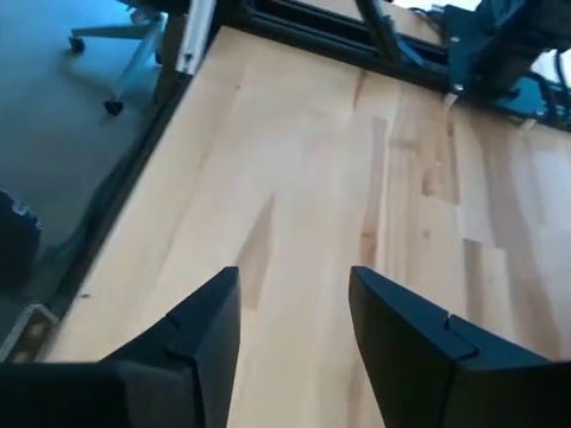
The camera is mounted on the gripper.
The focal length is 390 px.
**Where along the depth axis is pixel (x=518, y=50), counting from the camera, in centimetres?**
46.4

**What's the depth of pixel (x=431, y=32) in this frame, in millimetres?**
593

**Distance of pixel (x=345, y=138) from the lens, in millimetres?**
432

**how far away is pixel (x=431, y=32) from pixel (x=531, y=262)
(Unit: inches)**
14.9

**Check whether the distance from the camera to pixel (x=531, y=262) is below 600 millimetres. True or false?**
true

